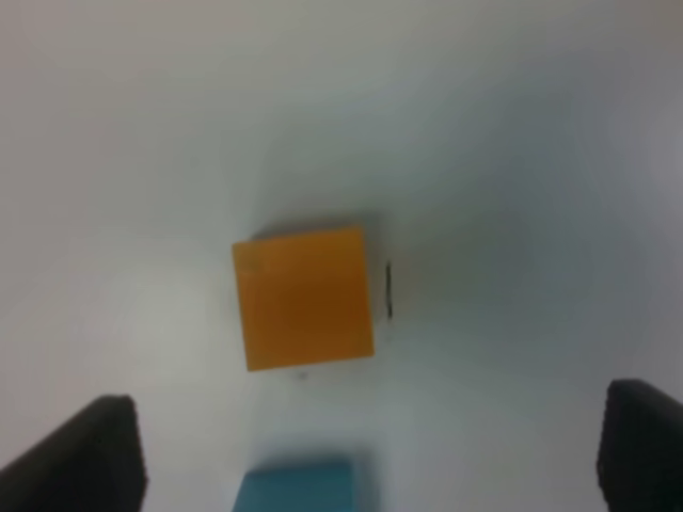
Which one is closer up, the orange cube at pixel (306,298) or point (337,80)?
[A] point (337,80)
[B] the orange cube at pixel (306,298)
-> B
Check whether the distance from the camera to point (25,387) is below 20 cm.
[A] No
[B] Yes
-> A
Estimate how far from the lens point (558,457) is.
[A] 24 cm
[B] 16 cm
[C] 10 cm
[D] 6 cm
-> A
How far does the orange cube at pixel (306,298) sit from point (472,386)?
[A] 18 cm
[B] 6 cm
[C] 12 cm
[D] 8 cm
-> D
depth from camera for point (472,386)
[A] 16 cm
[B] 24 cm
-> B
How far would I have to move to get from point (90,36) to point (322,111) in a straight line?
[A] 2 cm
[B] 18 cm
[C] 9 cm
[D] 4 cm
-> C
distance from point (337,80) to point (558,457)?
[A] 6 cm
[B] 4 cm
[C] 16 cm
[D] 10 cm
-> C
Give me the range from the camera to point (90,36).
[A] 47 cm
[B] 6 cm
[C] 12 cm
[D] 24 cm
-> D
